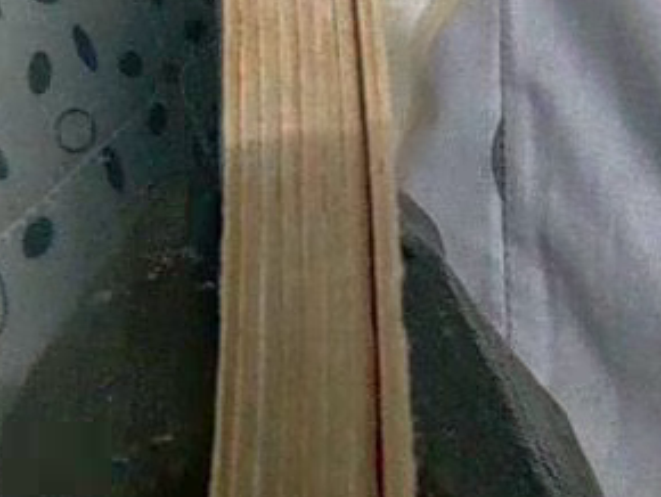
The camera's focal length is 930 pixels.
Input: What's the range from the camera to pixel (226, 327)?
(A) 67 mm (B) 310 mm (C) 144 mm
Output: A
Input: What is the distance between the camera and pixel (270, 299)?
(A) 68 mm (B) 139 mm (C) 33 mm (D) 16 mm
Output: A
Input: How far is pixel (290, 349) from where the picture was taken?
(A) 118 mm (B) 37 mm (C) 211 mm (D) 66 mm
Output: D
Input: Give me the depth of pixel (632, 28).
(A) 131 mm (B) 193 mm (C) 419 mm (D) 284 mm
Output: B
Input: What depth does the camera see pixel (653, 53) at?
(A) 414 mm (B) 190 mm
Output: B
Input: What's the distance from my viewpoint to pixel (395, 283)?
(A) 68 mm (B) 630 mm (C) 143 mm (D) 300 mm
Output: A
